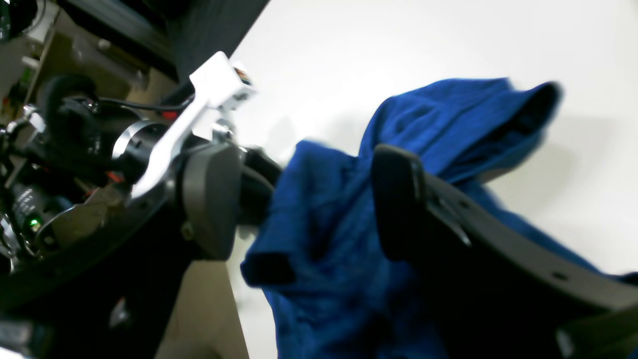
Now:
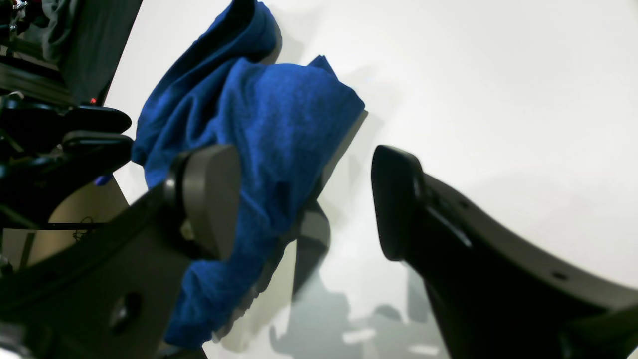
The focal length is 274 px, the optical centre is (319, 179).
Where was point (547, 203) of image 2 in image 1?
out of view
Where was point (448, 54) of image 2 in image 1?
out of view
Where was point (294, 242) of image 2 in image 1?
out of view
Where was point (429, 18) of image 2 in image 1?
out of view
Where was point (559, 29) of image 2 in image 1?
out of view
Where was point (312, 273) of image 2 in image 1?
out of view
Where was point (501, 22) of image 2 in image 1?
out of view
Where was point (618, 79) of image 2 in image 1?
out of view
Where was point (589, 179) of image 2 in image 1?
out of view
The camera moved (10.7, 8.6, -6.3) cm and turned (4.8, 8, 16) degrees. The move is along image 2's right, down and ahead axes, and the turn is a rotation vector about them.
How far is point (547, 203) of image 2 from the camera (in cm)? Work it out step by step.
Same point in image 1: out of view, so can't triangulate
Depth ≈ 12.2 cm
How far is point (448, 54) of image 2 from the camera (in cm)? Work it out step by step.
Same point in image 1: out of view, so can't triangulate
Depth ≈ 15.4 cm
